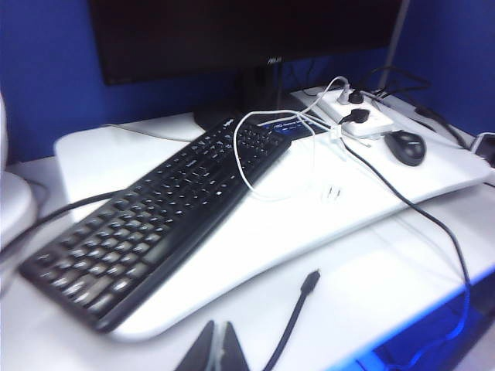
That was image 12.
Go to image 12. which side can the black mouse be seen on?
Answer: right
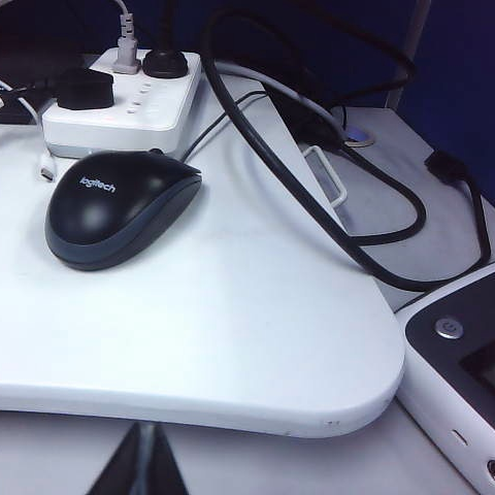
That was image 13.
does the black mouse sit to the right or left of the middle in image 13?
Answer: left
